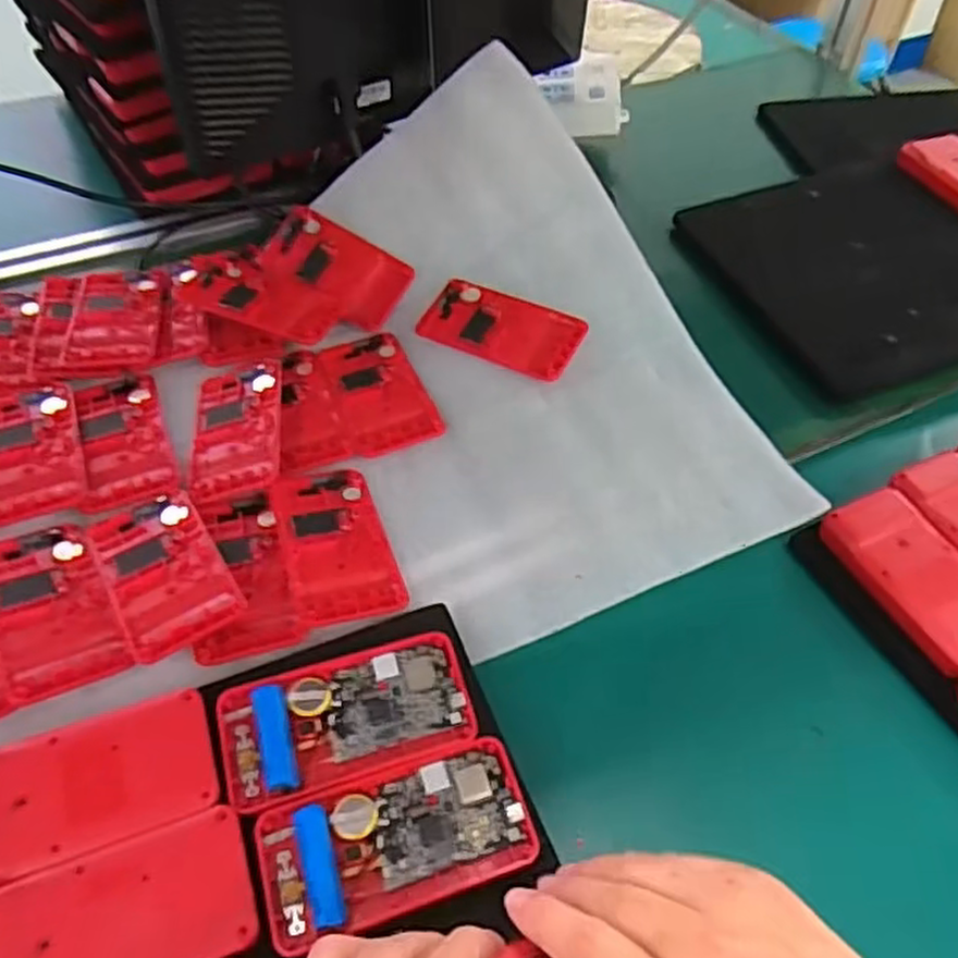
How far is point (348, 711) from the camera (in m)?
0.399
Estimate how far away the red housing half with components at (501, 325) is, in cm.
59.2
